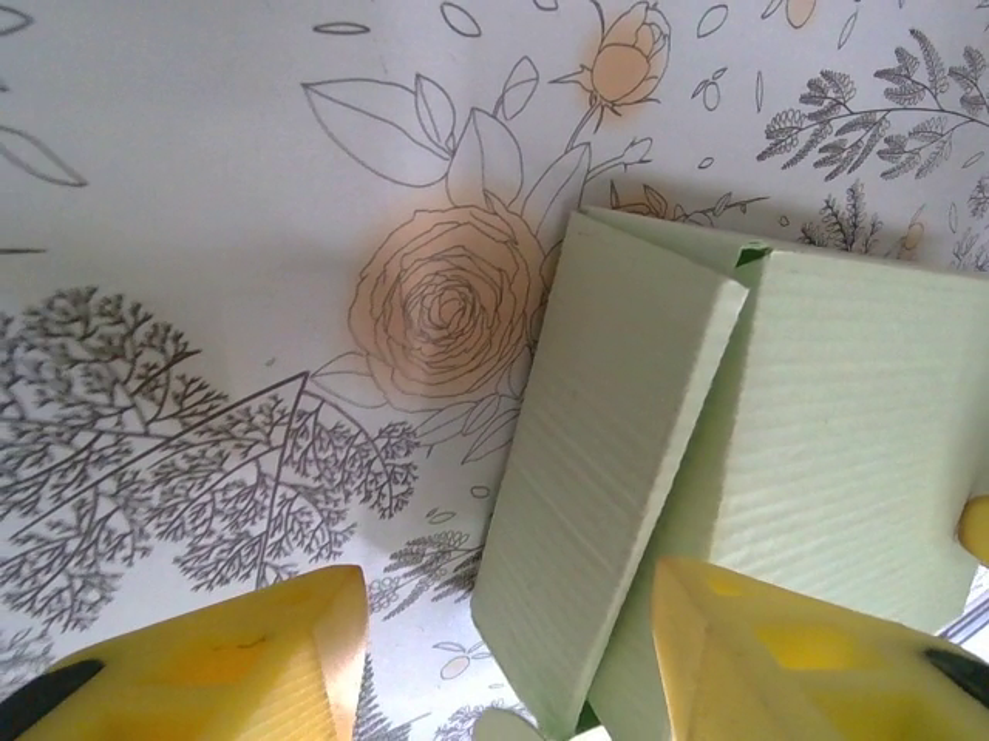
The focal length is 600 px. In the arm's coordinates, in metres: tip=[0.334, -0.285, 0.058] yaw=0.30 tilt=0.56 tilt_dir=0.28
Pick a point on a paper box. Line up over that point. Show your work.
Paper box: pixel (829, 470)
Spot straight below the gripper: (406, 466)
Offset right in the picture ~ 0.067 m
Offset up in the picture ~ 0.003 m
Picture right, in the arm's axes = (cos(yaw), sin(yaw)) = (cos(0.30), sin(0.30)) = (0.955, 0.296)
Picture up, in the arm's axes = (-sin(yaw), cos(yaw)) = (-0.296, 0.955)
Move = offset right * picture right + offset up * picture up = 0.067 * (0.955, 0.296) + 0.003 * (-0.296, 0.955) = (0.063, 0.023) m
New position = tip + move = (0.334, -0.285) + (0.063, 0.023) = (0.397, -0.262) m
Distance to move = sqrt(0.063**2 + 0.023**2) = 0.067 m
Lined up before the move (within 0.02 m)? 0.067 >= 0.02, so no
